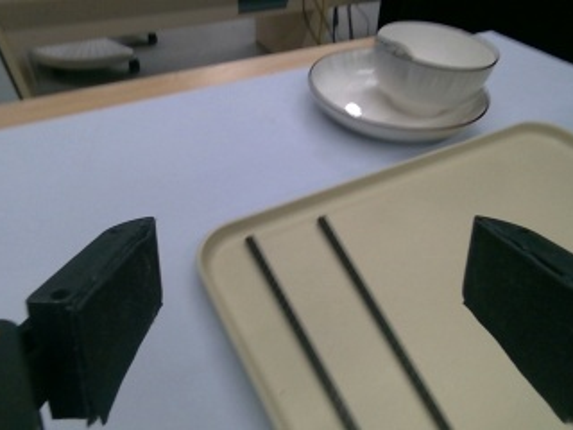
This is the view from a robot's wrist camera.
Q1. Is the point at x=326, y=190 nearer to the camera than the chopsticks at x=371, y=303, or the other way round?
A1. the chopsticks at x=371, y=303

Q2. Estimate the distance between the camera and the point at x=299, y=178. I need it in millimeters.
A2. 330 mm

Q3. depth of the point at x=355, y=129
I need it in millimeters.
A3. 385 mm

